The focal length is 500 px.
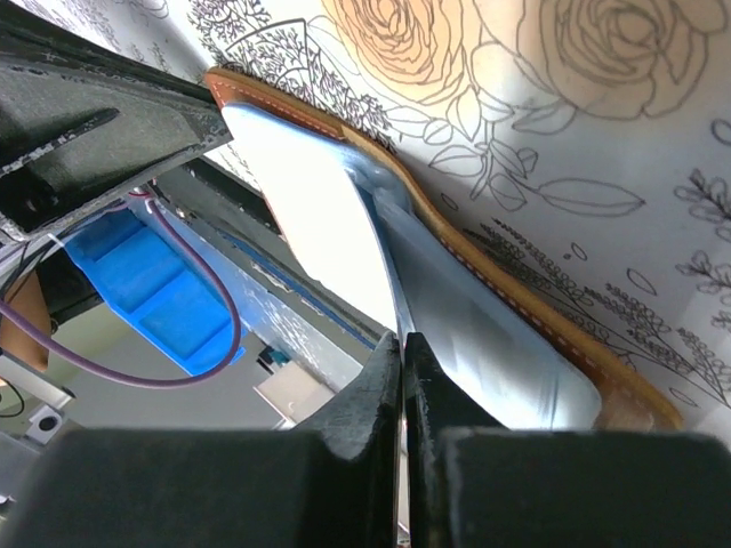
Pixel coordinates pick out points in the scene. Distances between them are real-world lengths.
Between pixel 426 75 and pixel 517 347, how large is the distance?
6.7 cm

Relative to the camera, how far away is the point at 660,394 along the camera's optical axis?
4.33 inches

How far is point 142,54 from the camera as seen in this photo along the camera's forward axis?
0.210 meters

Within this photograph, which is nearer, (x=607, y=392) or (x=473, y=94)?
(x=473, y=94)

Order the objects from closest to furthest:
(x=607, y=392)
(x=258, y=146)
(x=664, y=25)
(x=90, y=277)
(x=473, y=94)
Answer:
(x=664, y=25) < (x=473, y=94) < (x=607, y=392) < (x=258, y=146) < (x=90, y=277)

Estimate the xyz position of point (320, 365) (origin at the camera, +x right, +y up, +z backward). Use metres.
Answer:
(-0.046, -0.095, -0.517)

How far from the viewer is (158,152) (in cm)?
17.9

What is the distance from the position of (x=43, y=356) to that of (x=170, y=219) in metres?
0.537

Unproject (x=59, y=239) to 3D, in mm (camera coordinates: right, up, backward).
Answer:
(-455, 52, -775)

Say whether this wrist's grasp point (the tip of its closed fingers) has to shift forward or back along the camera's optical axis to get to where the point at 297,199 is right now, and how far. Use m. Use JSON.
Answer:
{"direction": "forward", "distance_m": 0.020}

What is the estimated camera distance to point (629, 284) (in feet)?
0.305

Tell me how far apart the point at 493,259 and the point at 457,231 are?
0.013 meters

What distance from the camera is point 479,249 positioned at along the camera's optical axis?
0.412 ft

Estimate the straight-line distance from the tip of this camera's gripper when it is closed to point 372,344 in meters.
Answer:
0.131

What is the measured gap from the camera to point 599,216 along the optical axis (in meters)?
0.087

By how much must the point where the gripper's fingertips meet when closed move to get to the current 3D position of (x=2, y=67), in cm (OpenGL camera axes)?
(-11.5, 7.9, -0.1)

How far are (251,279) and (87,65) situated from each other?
257 millimetres

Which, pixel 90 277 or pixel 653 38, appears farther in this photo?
pixel 90 277

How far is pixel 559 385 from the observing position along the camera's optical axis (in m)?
0.118

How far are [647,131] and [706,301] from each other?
0.035 metres

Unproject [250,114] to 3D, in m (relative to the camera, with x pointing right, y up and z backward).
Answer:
(-0.034, 0.047, -0.150)

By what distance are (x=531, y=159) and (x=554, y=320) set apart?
0.042 meters

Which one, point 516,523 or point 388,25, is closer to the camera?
point 516,523

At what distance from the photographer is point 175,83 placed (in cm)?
17.0

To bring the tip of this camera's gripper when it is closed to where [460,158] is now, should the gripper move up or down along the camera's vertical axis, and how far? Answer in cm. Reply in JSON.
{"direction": "up", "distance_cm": 4.5}

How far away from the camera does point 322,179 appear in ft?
0.482

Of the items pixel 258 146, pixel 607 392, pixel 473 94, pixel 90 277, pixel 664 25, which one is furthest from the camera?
pixel 90 277
